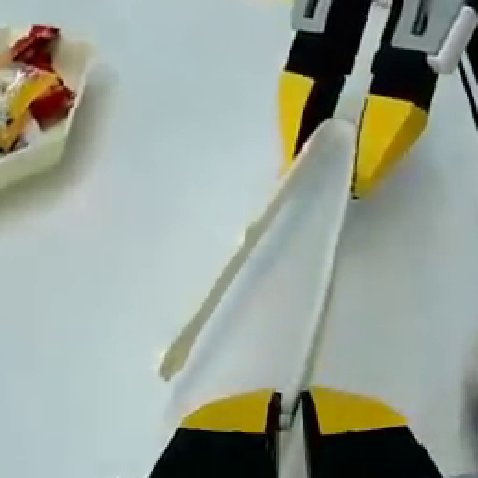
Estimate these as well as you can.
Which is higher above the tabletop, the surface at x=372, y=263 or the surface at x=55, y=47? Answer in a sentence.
The surface at x=55, y=47 is higher.
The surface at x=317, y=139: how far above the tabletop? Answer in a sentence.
Its height is 4.3 centimeters.
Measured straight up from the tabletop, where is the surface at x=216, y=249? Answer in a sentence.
It's 0.0 centimeters up.
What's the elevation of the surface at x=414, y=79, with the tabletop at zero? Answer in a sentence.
It's 9.2 centimeters up.
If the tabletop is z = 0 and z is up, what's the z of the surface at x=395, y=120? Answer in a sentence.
Its height is 7.5 centimeters.
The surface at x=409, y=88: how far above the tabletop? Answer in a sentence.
It's 8.8 centimeters up.
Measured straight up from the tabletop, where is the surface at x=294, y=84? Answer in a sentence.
It's 6.2 centimeters up.
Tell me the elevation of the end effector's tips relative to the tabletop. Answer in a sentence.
I'd estimate 2.9 centimeters.
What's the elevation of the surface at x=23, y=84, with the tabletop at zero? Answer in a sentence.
It's 3.3 centimeters up.
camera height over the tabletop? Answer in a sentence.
It's 15.3 centimeters up.
